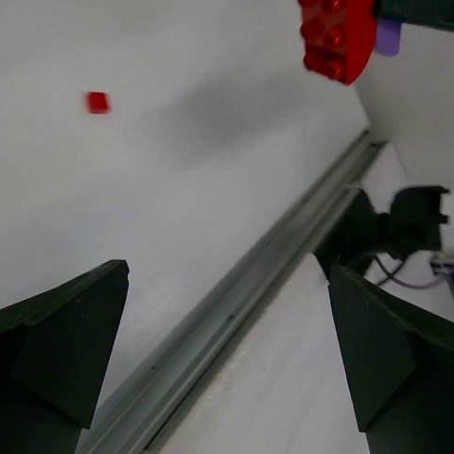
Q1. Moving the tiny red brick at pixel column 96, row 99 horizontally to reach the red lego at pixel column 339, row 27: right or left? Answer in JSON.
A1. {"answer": "right"}

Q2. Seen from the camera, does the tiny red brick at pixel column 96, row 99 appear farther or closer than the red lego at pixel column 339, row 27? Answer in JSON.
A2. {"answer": "farther"}

